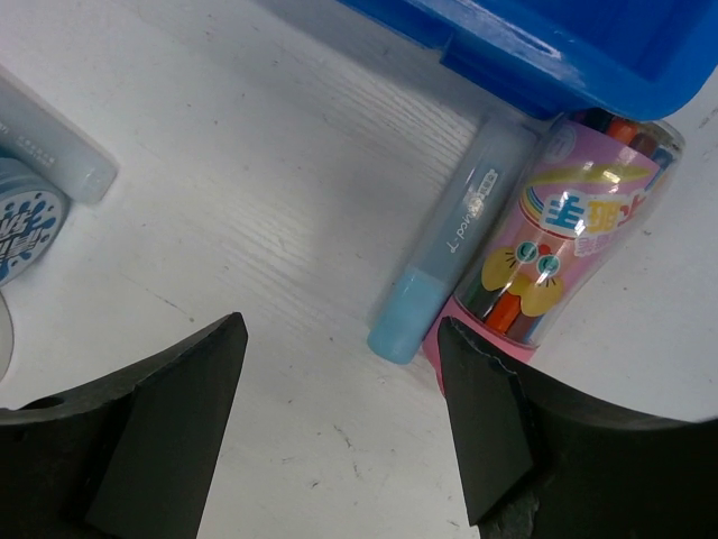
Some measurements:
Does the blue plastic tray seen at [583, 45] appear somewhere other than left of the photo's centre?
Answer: yes
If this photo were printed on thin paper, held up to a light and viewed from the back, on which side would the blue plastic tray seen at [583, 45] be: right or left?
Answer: left
